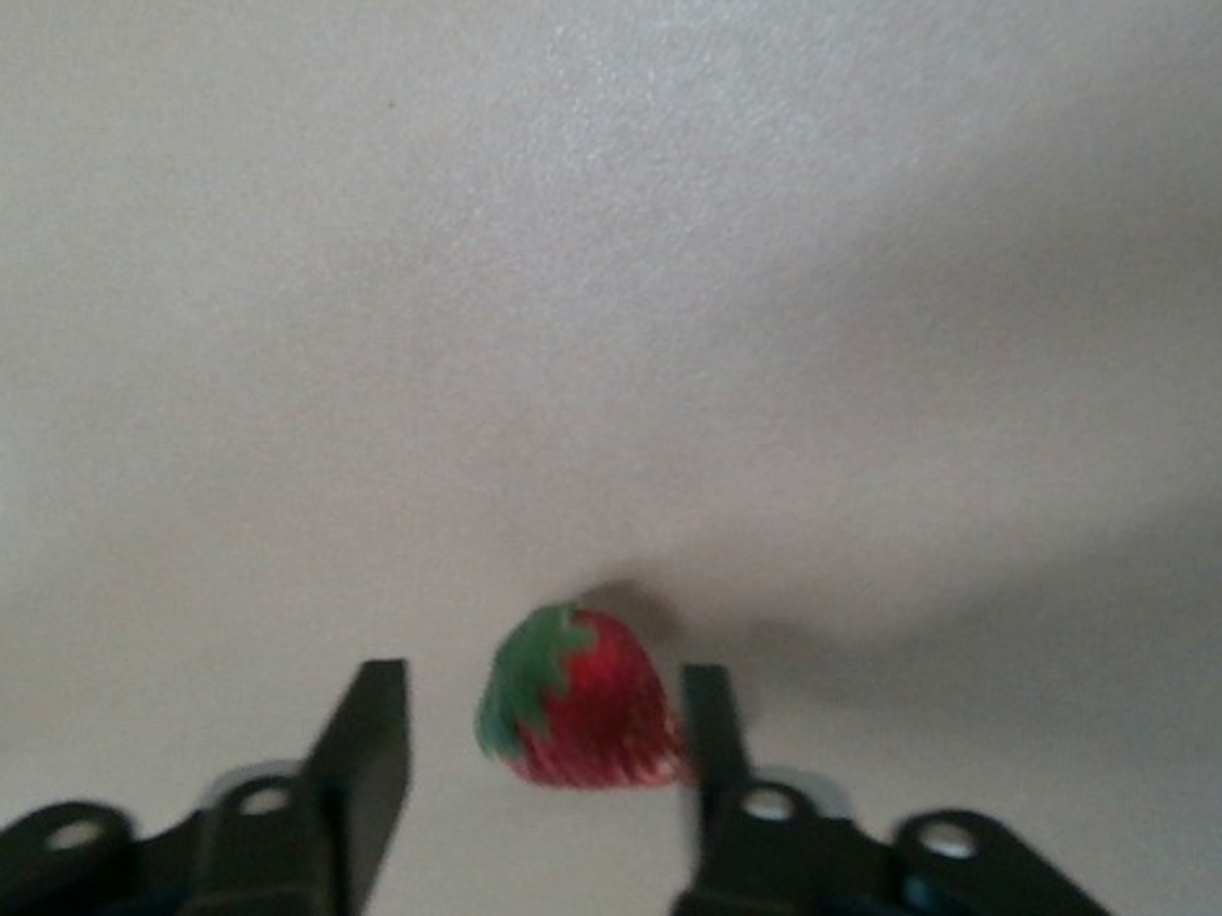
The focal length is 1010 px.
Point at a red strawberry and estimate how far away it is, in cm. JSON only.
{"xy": [574, 707], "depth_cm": 16.8}
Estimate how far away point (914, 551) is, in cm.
16.8
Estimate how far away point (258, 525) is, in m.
0.217
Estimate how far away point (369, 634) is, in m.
0.212
